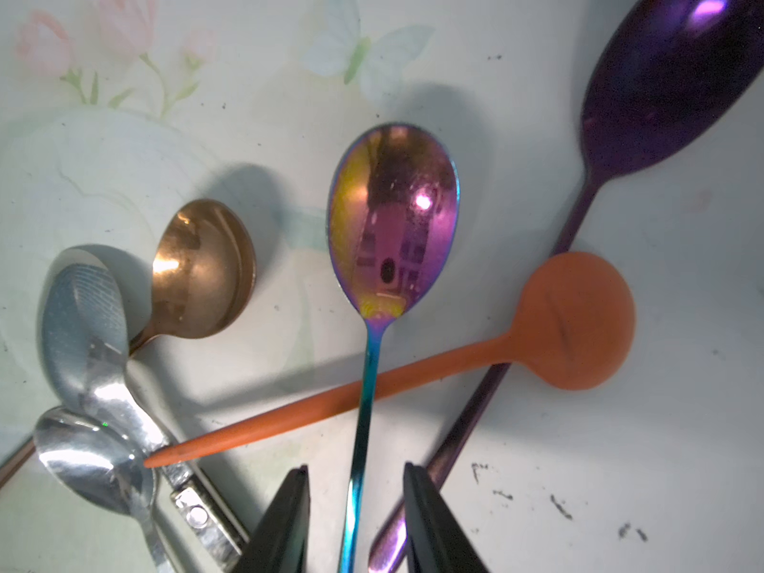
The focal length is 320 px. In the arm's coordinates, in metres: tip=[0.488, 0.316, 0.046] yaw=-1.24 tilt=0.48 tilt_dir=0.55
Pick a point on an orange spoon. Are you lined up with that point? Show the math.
Orange spoon: pixel (575, 319)
Going straight down, the gripper lands at: (351, 447)
Gap right in the image ≈ 0.072 m
Gap up in the image ≈ 0.043 m
Image right, in the arm's axes = (cos(yaw), sin(yaw)) = (cos(-1.24), sin(-1.24)) = (0.325, -0.946)
Image up, in the arm's axes = (-sin(yaw), cos(yaw)) = (0.946, 0.325)
Move = gap right × image right + gap up × image up = 0.072 × (0.325, -0.946) + 0.043 × (0.946, 0.325) = (0.064, -0.054) m
New position = tip + move = (0.488, 0.316) + (0.064, -0.054) = (0.552, 0.262) m
Distance to move = √(0.064² + (-0.054)²) = 0.084 m
Lined up (within 0.02 m)? 0.084 ≥ 0.02, so no
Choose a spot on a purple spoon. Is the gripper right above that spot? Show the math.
Purple spoon: pixel (678, 83)
Going straight down, the gripper lands at: (351, 447)
Gap right in the image ≈ 0.096 m
Gap up in the image ≈ 0.108 m
Image right, in the arm's axes = (cos(yaw), sin(yaw)) = (cos(-1.24), sin(-1.24)) = (0.325, -0.946)
Image up, in the arm's axes = (-sin(yaw), cos(yaw)) = (0.946, 0.325)
Move = gap right × image right + gap up × image up = 0.096 × (0.325, -0.946) + 0.108 × (0.946, 0.325) = (0.133, -0.056) m
New position = tip + move = (0.488, 0.316) + (0.133, -0.056) = (0.621, 0.260) m
Distance to move = √(0.133² + (-0.056)²) = 0.144 m
Lined up (within 0.02 m)? 0.144 ≥ 0.02, so no
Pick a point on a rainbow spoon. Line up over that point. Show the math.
Rainbow spoon: pixel (390, 223)
Going straight down, the gripper lands at: (351, 447)
Gap right in the image ≈ 0.013 m
Gap up in the image ≈ 0.069 m
Image right, in the arm's axes = (cos(yaw), sin(yaw)) = (cos(-1.24), sin(-1.24)) = (0.325, -0.946)
Image up, in the arm's axes = (-sin(yaw), cos(yaw)) = (0.946, 0.325)
Move = gap right × image right + gap up × image up = 0.013 × (0.325, -0.946) + 0.069 × (0.946, 0.325) = (0.069, 0.010) m
New position = tip + move = (0.488, 0.316) + (0.069, 0.010) = (0.557, 0.326) m
Distance to move = √(0.069² + 0.010²) = 0.070 m
Lined up before the move (within 0.02 m)? 0.070 ≥ 0.02, so no
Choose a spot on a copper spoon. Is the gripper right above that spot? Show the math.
Copper spoon: pixel (203, 270)
Going straight down, the gripper lands at: (351, 447)
Gap right in the image ≈ -0.050 m
Gap up in the image ≈ 0.056 m
Image right, in the arm's axes = (cos(yaw), sin(yaw)) = (cos(-1.24), sin(-1.24)) = (0.325, -0.946)
Image up, in the arm's axes = (-sin(yaw), cos(yaw)) = (0.946, 0.325)
Move = gap right × image right + gap up × image up = -0.050 × (0.325, -0.946) + 0.056 × (0.946, 0.325) = (0.037, 0.066) m
New position = tip + move = (0.488, 0.316) + (0.037, 0.066) = (0.525, 0.382) m
Distance to move = √(0.037² + 0.066²) = 0.076 m
Lined up (within 0.02 m)? 0.076 ≥ 0.02, so no
